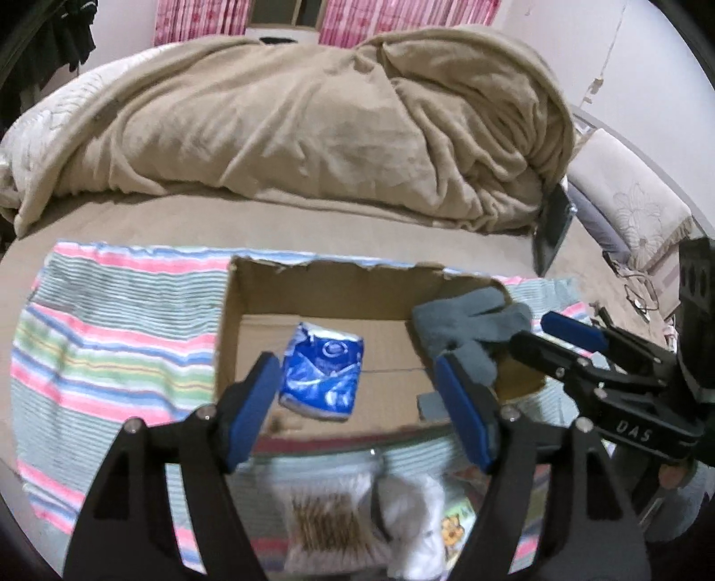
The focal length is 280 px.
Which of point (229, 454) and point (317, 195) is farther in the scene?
point (317, 195)

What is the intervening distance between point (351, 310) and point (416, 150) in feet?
0.934

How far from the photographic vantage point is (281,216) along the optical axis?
375 millimetres

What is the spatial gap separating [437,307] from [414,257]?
171 millimetres

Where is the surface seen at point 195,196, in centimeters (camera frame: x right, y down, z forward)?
(-24.7, -14.3, 35.5)

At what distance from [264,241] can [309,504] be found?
0.978 feet

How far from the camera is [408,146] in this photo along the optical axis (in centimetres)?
37.3

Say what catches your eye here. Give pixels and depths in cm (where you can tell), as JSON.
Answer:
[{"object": "heaped beige blanket", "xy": [313, 125], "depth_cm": 33.3}, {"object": "clear packet", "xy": [340, 519]}, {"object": "blue tissue pack", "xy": [322, 373], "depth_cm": 19.8}, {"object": "open cardboard box", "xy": [313, 286], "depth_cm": 22.0}, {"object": "dark tablet", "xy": [552, 233], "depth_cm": 46.4}, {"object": "striped cloth", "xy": [116, 340]}]

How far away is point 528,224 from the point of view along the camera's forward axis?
571 millimetres

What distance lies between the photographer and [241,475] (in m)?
0.151

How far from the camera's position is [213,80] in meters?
0.308

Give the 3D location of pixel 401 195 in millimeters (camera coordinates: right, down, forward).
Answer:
(73, -147, 412)

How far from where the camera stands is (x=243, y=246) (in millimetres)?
324

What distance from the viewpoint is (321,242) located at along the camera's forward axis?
364 mm

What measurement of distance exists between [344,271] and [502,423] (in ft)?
0.538

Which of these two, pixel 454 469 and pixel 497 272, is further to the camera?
pixel 497 272

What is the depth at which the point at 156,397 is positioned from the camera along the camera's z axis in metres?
0.159

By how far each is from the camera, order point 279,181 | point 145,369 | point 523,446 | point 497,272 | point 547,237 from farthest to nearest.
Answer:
1. point 547,237
2. point 497,272
3. point 279,181
4. point 145,369
5. point 523,446
